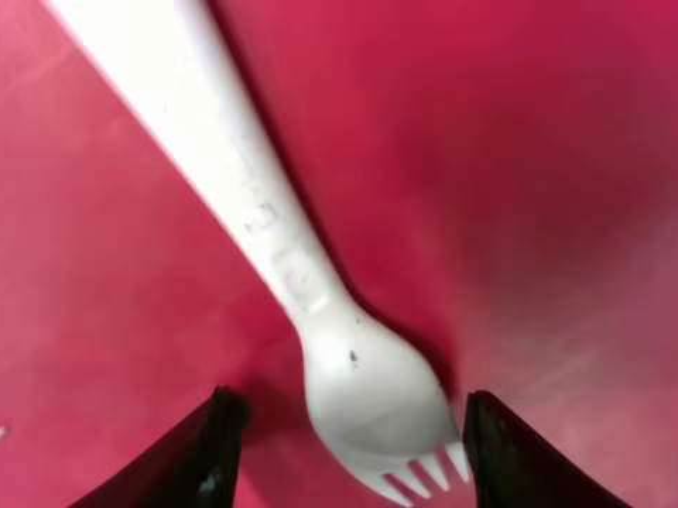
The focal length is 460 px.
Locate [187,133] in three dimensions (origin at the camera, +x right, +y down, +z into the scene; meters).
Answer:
(-0.024, -0.019, 0.073)

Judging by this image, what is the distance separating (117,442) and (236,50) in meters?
0.081

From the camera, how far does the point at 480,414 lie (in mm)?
84

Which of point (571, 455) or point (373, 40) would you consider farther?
point (571, 455)

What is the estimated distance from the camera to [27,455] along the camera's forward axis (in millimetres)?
95

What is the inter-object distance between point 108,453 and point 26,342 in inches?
1.14

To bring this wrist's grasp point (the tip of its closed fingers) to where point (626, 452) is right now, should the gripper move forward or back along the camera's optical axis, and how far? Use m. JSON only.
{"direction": "forward", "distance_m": 0.019}

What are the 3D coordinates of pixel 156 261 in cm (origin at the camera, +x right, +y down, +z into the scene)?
(-3.3, 0.1, 8.5)

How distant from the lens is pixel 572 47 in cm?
8.1

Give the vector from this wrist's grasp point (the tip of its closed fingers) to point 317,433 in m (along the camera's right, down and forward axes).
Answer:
(-0.007, 0.004, 0.002)

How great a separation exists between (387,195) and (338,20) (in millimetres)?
31

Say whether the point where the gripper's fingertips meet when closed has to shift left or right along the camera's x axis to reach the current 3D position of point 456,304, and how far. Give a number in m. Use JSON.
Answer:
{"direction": "right", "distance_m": 0.022}

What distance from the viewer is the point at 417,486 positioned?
0.099 meters

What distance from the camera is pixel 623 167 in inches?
3.52

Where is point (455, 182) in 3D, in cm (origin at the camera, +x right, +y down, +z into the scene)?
(2.2, -1.4, 8.7)

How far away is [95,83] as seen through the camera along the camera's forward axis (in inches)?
2.96

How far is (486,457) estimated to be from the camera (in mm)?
80

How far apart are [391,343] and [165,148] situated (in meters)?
0.052

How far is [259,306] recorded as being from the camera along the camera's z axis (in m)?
0.090

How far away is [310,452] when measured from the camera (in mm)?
99

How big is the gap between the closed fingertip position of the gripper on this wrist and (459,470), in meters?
0.027

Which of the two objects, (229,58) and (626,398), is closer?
(229,58)

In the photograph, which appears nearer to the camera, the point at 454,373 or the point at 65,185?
the point at 65,185

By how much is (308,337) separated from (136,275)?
1.33 inches

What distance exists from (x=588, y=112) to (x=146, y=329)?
0.094m
